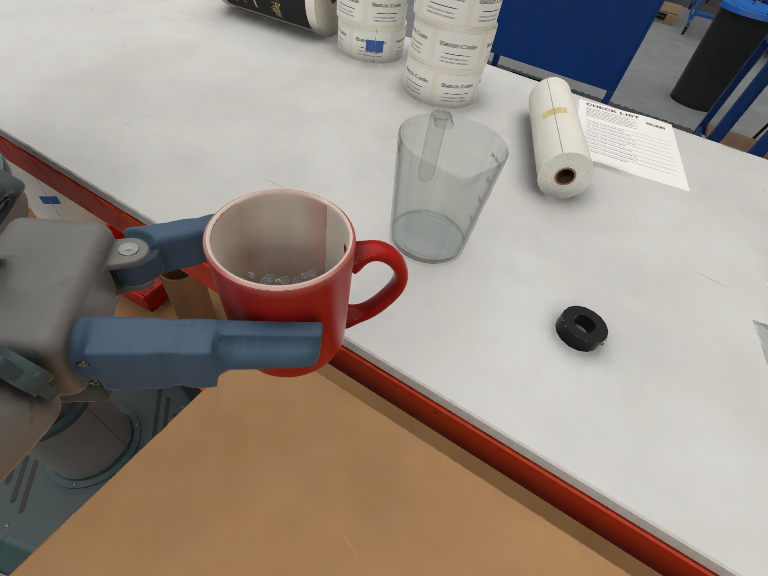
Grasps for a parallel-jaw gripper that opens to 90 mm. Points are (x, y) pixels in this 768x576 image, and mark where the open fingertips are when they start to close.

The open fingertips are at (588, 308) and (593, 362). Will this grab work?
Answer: Yes

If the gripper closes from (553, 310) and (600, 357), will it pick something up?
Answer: Yes

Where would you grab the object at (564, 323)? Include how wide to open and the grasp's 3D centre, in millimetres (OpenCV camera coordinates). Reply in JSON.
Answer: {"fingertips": [[551, 311], [607, 351]], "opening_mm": 72, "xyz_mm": [224, 50, 450]}

